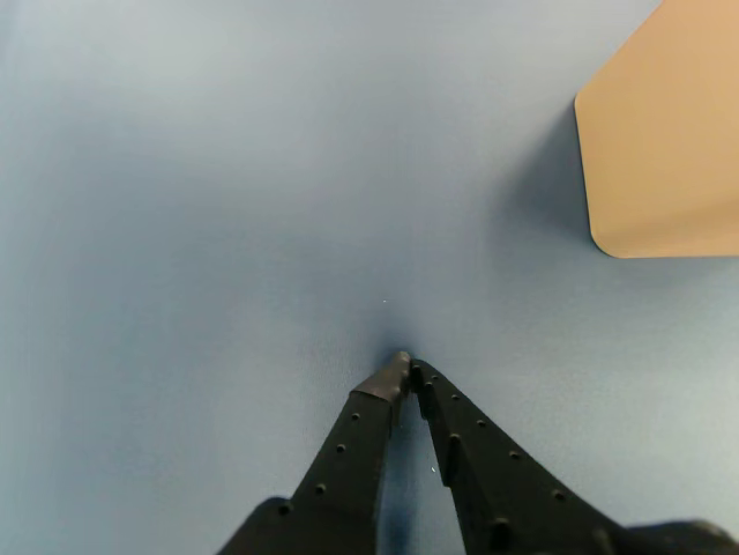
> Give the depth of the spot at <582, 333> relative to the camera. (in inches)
The depth is 4.7in.
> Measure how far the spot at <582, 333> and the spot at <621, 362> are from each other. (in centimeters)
Roughly 1.9cm.
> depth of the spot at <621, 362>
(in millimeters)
Estimated at 116mm.
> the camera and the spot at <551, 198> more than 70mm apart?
Yes
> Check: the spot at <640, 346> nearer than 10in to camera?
Yes
